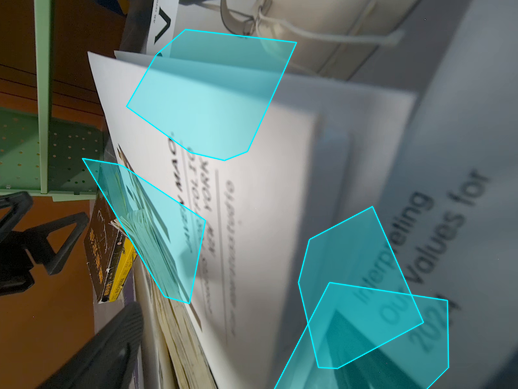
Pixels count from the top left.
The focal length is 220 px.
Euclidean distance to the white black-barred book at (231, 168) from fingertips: 3.0 inches
